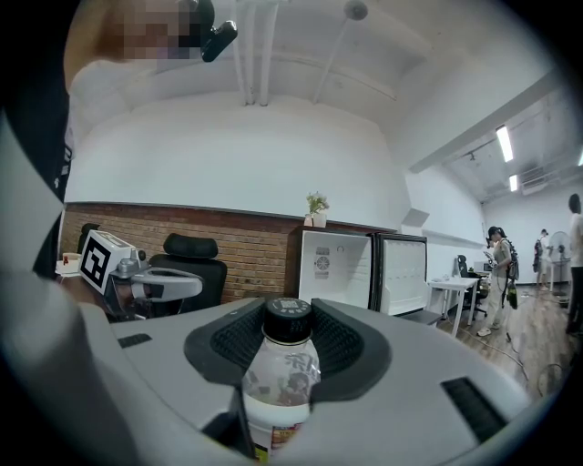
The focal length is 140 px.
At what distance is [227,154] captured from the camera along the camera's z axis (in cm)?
113.8

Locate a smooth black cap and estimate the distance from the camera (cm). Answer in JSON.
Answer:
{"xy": [288, 319], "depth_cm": 8.4}

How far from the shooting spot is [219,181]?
1092 millimetres

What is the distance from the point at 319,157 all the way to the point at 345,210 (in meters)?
0.60

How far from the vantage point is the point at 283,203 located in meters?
1.16

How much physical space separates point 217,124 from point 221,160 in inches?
21.19

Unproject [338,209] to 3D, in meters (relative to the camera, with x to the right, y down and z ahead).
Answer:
(0.443, -0.198, 1.238)

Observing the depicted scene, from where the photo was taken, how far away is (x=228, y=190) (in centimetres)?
109.6

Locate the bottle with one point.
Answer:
[279,387]

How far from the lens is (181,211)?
43.90 inches

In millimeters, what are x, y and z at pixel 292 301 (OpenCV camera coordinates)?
(1, 55, 99)

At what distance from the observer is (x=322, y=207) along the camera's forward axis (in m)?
0.91

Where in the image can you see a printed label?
(283, 434)

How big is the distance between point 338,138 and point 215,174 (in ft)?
4.58

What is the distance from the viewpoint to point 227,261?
1.14 m

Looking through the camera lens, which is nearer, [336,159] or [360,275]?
[360,275]

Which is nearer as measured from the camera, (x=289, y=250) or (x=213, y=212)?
(x=289, y=250)

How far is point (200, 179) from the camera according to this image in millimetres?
1062

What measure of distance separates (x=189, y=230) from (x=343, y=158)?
1.74 metres

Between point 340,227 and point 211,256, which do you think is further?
point 340,227
